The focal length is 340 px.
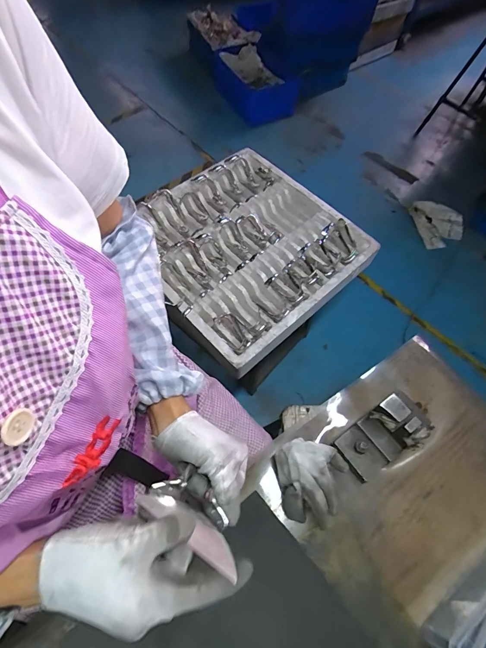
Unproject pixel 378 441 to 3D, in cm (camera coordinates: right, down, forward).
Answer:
(18.1, 15.8, 45.5)

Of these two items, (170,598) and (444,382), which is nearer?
(170,598)

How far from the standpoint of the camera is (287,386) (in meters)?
1.373

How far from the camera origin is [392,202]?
1.982m

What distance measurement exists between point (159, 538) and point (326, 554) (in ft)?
0.873

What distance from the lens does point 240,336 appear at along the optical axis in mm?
835

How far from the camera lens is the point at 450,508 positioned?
1.484ft

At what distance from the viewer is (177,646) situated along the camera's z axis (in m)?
0.369

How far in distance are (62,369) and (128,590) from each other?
150 millimetres

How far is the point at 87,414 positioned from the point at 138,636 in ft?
0.474

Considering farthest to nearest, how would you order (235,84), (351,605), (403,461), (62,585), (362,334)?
(235,84) → (362,334) → (403,461) → (351,605) → (62,585)

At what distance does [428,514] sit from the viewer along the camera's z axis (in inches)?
17.47

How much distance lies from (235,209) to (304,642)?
3.089 ft

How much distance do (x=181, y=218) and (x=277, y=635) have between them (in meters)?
0.940

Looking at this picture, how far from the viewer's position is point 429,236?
186.6 cm

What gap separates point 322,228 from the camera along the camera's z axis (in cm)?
99.8

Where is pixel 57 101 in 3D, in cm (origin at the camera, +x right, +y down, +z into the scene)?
(-12.4, -14.8, 22.7)

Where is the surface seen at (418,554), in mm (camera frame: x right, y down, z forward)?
(218, 285, 422)

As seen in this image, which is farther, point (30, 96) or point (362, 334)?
point (362, 334)

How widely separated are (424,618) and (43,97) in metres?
0.610

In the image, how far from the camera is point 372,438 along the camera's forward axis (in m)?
0.458

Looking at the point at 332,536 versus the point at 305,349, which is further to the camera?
the point at 305,349

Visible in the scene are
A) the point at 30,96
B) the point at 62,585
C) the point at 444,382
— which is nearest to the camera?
the point at 30,96
